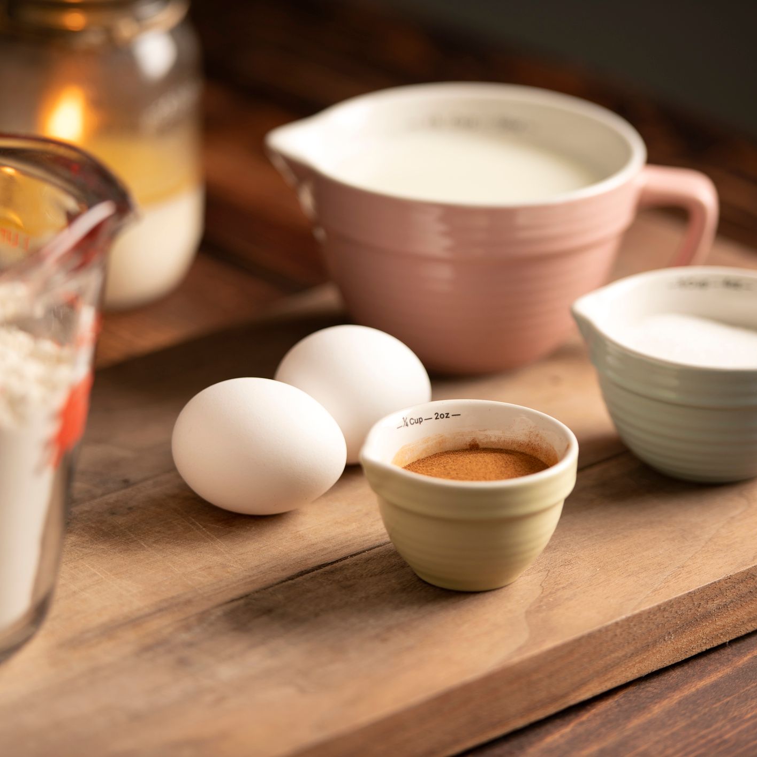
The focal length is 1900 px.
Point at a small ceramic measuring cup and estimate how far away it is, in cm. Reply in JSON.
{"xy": [481, 245], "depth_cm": 65.5}
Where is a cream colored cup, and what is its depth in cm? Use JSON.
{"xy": [469, 508], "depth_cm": 54.2}
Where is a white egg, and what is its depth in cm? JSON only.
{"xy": [257, 446], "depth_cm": 58.1}
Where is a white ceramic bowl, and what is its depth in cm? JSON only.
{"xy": [713, 398], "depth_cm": 60.0}
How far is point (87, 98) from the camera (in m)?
0.73
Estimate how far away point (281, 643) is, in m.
0.55
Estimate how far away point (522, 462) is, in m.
0.57
